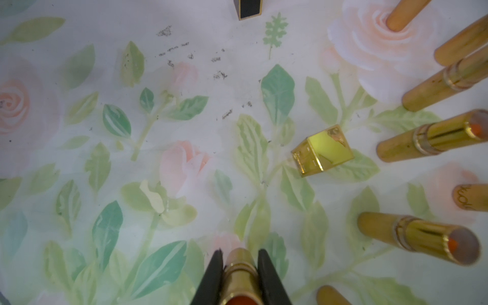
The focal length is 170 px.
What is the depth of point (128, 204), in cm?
14.0
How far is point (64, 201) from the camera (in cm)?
14.1
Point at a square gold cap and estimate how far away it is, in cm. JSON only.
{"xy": [324, 150], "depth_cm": 10.6}
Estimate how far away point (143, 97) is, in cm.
15.4
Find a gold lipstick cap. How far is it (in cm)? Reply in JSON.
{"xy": [239, 291], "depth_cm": 6.3}
